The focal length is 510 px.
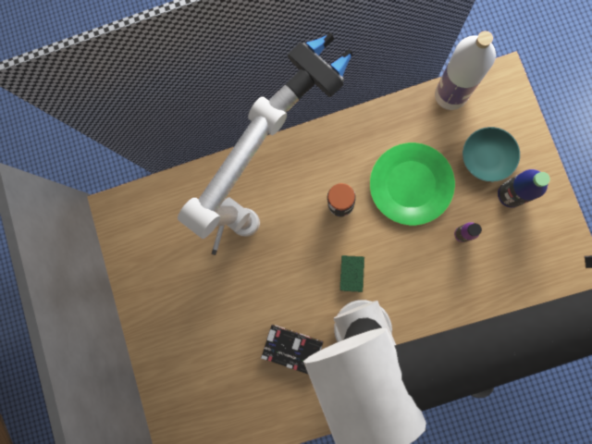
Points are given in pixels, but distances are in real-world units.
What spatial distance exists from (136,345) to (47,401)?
37.0 cm

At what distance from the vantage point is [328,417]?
1.916ft

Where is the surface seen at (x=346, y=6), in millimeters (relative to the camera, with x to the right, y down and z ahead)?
(131, -558, 1309)

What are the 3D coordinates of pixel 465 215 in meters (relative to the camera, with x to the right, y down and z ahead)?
(0.436, -0.015, 1.298)

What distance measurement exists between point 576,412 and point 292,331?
1.289 meters

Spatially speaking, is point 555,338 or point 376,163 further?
point 376,163

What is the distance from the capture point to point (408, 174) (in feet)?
4.328

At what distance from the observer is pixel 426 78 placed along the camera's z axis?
6.694ft

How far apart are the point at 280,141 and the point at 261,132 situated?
342 mm

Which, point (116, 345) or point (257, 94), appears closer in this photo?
point (116, 345)

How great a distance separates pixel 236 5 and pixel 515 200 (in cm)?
79.8

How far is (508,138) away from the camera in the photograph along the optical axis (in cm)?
128.8

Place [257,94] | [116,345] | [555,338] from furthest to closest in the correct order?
[257,94], [116,345], [555,338]

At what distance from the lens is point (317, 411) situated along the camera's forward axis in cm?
127.4

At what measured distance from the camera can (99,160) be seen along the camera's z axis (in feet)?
7.088

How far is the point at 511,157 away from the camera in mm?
1291

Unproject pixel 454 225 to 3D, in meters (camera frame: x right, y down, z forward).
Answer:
(0.408, 0.008, 1.298)

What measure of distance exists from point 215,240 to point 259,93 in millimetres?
588

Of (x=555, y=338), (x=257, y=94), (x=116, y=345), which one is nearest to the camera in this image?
(x=555, y=338)

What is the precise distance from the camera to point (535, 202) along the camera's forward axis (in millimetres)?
1288

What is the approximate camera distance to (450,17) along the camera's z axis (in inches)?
61.49

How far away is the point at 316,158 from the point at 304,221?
172mm
